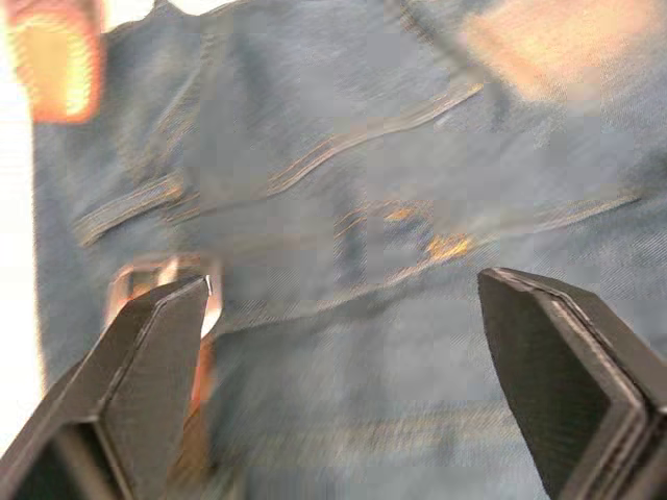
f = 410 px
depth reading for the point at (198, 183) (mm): 223
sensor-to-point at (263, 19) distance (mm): 277
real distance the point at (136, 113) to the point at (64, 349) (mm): 136
